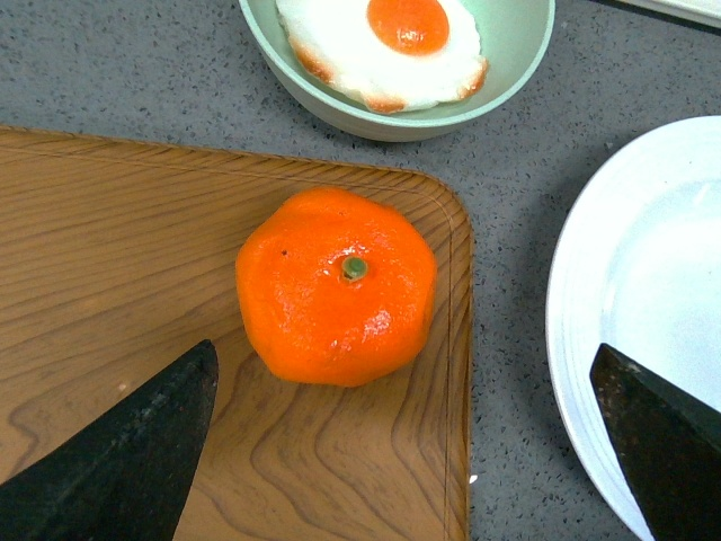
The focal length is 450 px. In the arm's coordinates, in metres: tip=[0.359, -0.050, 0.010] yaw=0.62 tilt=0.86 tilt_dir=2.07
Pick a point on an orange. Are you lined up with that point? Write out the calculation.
Orange: at (336, 287)
Where the gripper would land if lowered vertically: (368, 381)
Error right in the image ≈ -0.013 m
Error up in the image ≈ 0.027 m
Image right, in the arm's axes = (cos(yaw), sin(yaw)) = (cos(0.62), sin(0.62)) = (0.814, 0.581)
Image up, in the arm's axes = (-sin(yaw), cos(yaw)) = (-0.581, 0.814)
Move = error right × image right + error up × image up = -0.013 × (0.814, 0.581) + 0.027 × (-0.581, 0.814) = (-0.026, 0.014) m
Goal = tip + move = (0.359, -0.050) + (-0.026, 0.014) = (0.333, -0.036) m
Distance to move = √((-0.026)² + 0.014²) = 0.030 m
Lined up (within 0.02 m)? 0.030 ≥ 0.02, so no
